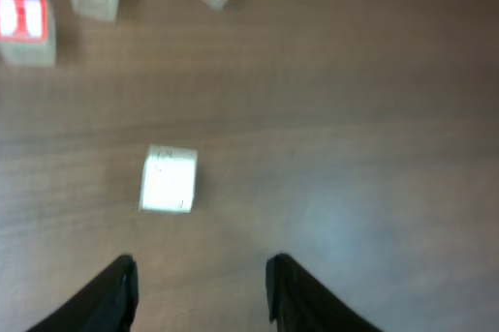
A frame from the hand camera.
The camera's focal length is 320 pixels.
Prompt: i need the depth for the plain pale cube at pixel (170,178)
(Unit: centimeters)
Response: 19.2 centimeters

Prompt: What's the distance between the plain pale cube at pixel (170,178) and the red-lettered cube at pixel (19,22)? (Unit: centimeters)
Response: 13.0 centimeters

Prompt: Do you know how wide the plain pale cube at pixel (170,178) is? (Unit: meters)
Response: 0.032 meters

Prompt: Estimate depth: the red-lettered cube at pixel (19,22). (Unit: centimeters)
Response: 18.6 centimeters

